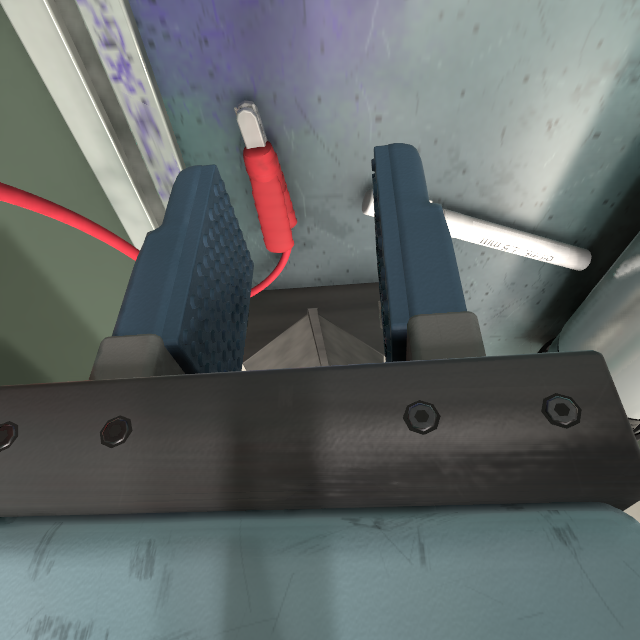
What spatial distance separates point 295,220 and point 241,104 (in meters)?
0.065

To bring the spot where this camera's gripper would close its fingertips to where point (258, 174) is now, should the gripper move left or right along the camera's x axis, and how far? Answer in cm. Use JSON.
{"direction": "left", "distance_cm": 2.3}

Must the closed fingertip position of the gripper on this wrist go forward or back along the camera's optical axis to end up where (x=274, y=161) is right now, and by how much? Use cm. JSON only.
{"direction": "forward", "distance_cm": 7.8}

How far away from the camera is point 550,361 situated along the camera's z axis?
65mm

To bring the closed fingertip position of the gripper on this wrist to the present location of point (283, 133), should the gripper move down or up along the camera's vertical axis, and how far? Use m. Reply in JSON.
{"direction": "up", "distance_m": 0.052}

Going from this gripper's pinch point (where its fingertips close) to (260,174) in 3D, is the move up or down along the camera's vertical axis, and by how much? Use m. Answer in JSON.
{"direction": "up", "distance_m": 0.035}

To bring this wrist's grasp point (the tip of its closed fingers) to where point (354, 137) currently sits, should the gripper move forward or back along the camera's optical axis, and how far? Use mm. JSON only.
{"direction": "forward", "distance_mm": 80}

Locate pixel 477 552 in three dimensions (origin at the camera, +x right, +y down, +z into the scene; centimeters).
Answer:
(1.7, 2.6, 5.3)

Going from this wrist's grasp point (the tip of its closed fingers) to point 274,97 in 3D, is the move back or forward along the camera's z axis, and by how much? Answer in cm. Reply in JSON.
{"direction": "forward", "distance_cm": 6.4}

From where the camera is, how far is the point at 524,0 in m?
0.162

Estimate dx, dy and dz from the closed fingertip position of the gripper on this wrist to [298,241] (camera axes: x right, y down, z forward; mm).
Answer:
(-8, -15, 135)

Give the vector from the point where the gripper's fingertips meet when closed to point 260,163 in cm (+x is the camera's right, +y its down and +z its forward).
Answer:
(-2.2, -3.8, 7.5)

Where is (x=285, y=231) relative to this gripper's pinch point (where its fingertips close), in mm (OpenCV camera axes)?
(-13, -13, 96)

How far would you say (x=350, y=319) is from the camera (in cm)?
28.1

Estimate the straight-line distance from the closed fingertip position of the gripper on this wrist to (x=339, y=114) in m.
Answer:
0.091

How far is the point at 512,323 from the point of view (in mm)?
334

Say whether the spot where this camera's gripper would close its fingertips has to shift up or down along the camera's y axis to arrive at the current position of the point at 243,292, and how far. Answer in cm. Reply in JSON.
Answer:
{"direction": "down", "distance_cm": 2.1}

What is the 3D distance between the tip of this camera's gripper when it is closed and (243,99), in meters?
0.093

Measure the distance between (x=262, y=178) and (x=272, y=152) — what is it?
1.2cm

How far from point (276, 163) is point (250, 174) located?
13 millimetres
